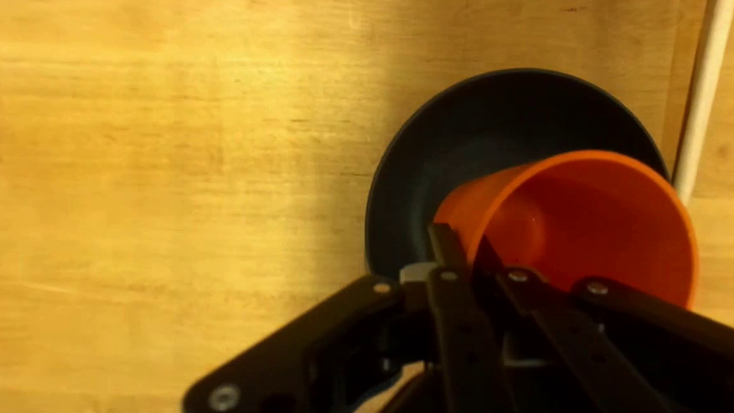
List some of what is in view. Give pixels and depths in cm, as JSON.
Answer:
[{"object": "cup", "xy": [594, 223], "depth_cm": 20.9}, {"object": "bowl", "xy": [506, 112], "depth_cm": 28.0}]

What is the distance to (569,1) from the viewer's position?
312 mm

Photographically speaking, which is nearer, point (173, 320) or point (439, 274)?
point (439, 274)

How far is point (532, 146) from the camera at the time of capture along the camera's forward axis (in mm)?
298

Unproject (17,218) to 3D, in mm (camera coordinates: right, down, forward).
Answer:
(-232, 8, 318)

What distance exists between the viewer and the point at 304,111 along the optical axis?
0.315 meters

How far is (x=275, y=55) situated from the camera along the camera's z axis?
0.313 meters

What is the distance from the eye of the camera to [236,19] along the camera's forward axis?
31.1 cm

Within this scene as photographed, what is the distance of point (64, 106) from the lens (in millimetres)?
314

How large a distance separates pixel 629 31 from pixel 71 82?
370mm

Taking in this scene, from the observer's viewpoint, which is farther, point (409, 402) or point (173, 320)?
point (173, 320)

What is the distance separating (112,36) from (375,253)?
0.224 meters

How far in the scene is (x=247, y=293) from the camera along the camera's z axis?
32.3 centimetres

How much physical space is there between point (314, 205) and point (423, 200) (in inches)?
3.00

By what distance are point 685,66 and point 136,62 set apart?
1.197 feet

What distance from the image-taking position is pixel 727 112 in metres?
0.318

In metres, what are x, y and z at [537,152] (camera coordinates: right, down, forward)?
(0.108, -0.034, 0.299)
